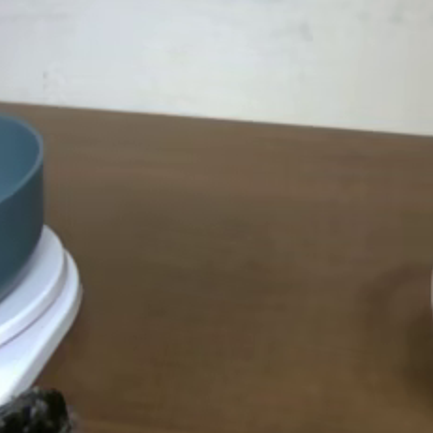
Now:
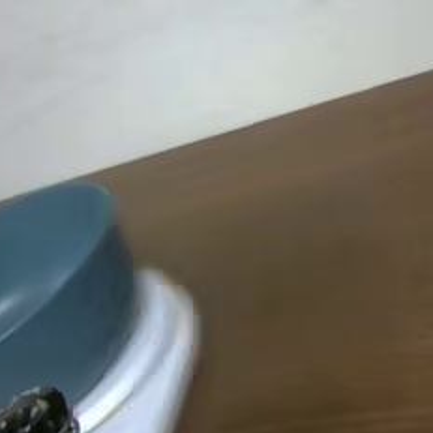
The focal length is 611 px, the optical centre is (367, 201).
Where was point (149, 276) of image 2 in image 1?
[48, 234]
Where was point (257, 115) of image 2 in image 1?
[198, 110]
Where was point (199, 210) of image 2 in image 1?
[111, 183]
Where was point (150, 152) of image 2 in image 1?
[75, 105]
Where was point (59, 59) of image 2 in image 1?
out of view
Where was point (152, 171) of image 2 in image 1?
[72, 125]
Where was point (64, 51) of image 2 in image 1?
out of view
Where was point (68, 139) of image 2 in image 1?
out of view
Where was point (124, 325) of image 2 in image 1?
[12, 277]
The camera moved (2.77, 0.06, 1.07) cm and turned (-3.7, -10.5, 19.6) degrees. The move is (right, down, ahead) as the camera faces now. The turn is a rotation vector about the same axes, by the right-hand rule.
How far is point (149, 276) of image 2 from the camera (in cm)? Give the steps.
In image 1: (48, 234)
Lens distortion: small
Corrected for the turn = (48, 234) rotated by (3.7, 10.5, -19.6) degrees = (199, 273)
Parallax in x = 199 - 149 = 50 px
Pixels from centre = 199 - 367 = -168 px
Depth = (focal length * move right - pixels from centre * move ahead) / parallax = (611 * 2.77 - (-168) * 1.07) / 50 = (1692.47 - (-179.76)) / 50 = 1872.23 / 50 = 37.4 cm
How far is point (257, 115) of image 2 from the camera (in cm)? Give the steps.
In image 1: (198, 110)
Lens distortion: small
Corrected for the turn = (198, 110) rotated by (3.7, 10.5, -19.6) degrees = (285, 116)
Parallax in x = 285 - 257 = 28 px
Pixels from centre = 285 - 367 = -82 px
Depth = (focal length * move right - pixels from centre * move ahead) / parallax = (611 * 2.77 - (-82) * 1.07) / 28 = (1692.47 - (-87.74)) / 28 = 1780.21 / 28 = 63.6 cm
